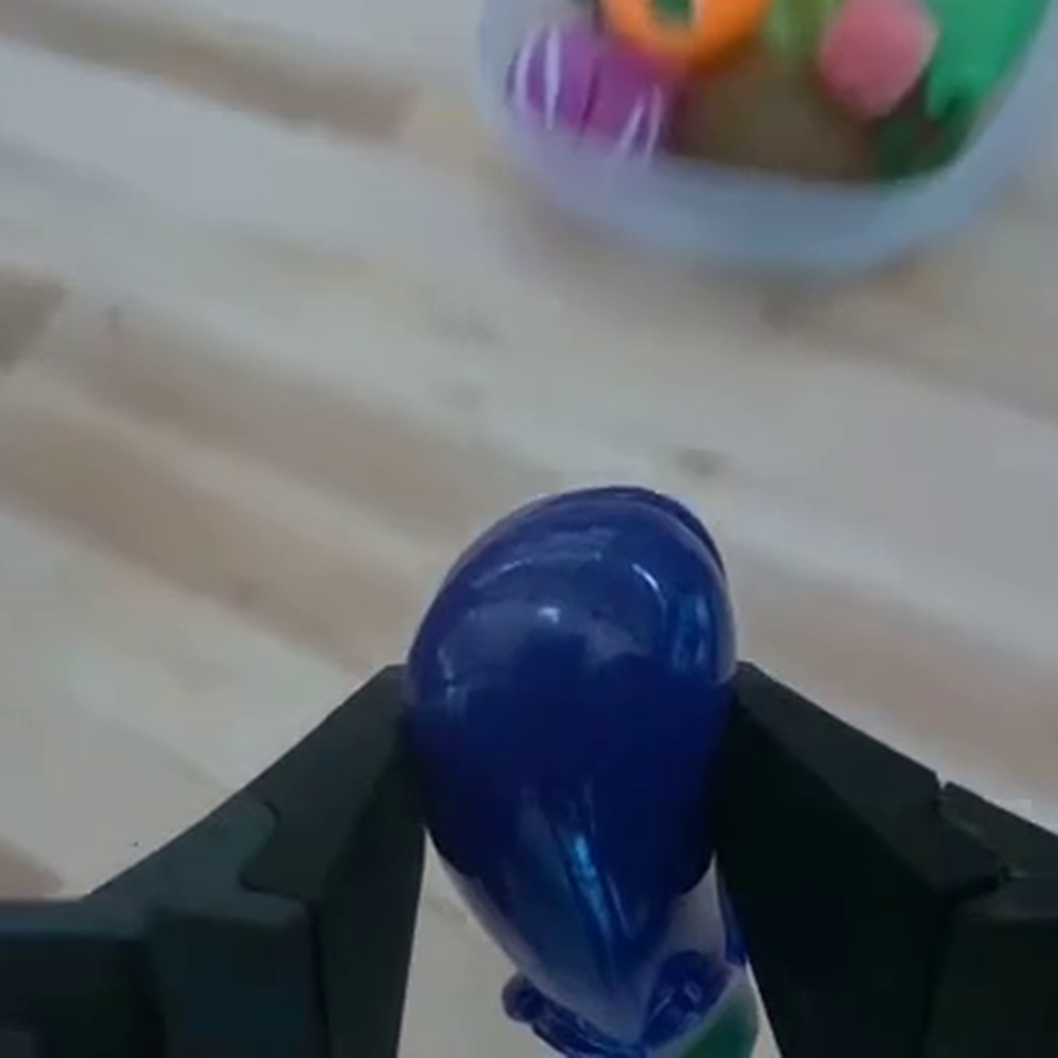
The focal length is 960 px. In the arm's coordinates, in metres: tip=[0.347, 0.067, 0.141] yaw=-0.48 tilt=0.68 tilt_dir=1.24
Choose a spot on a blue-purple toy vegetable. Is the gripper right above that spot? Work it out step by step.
Blue-purple toy vegetable: pixel (574, 662)
Where the gripper would land: (564, 697)
Error right in the image ~ 0.001 m
Error up in the image ~ 0.000 m
Image right, in the arm's axes = (cos(yaw), sin(yaw)) = (cos(-0.48), sin(-0.48)) = (0.887, -0.462)
Image up, in the arm's axes = (-sin(yaw), cos(yaw)) = (0.462, 0.887)
Move = error right * image right + error up * image up = 0.001 * (0.887, -0.462) + 0.000 * (0.462, 0.887) = (0.001, 0.000) m
New position = tip + move = (0.347, 0.067) + (0.001, 0.000) = (0.348, 0.067) m
Length of the move = sqrt(0.001**2 + 0.000**2) = 0.001 m
Lined up (within 0.02 m)? 0.001 < 0.02, so yes
